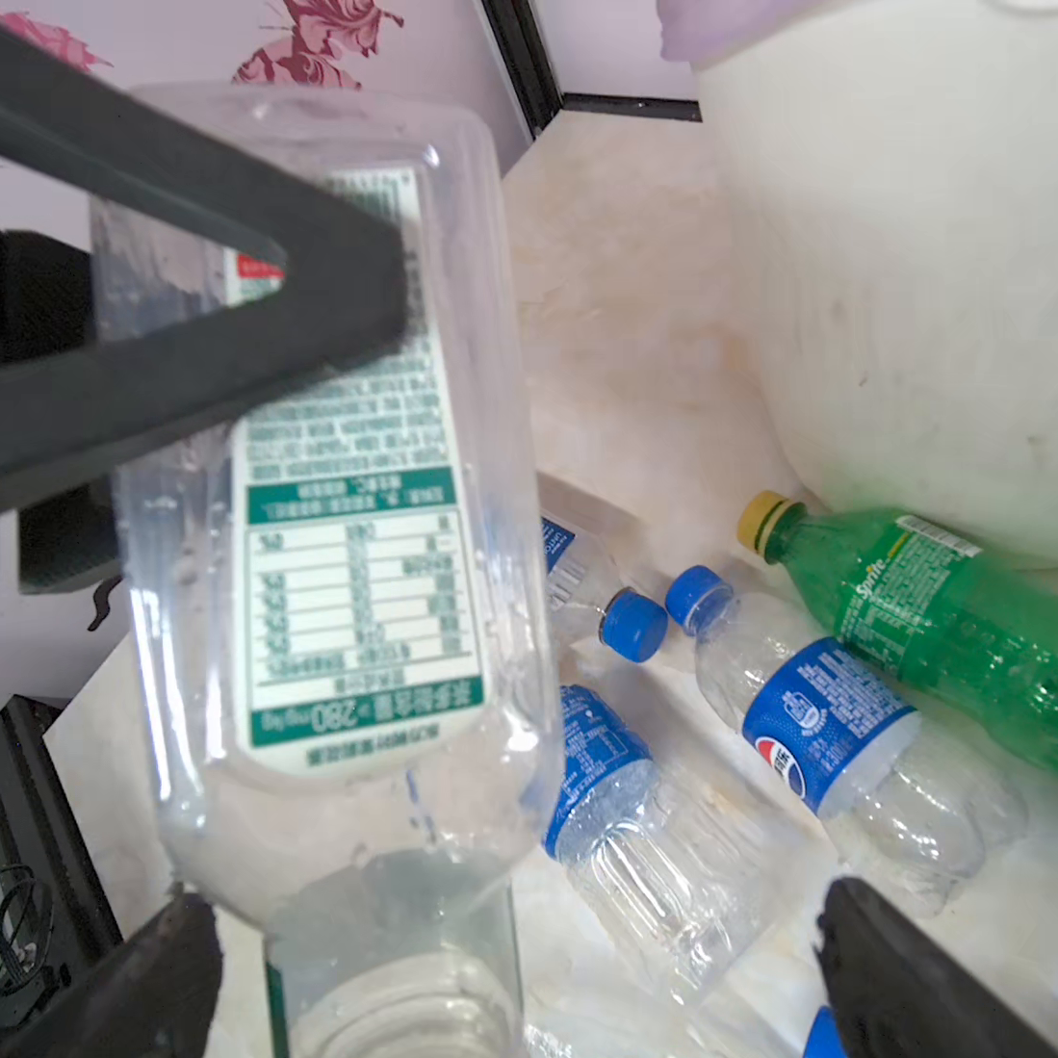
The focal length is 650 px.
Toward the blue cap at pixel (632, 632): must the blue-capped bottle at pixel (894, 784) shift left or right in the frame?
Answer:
left
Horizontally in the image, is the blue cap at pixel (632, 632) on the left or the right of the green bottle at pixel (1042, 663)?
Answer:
left
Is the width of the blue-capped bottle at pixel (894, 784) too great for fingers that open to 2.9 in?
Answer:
no
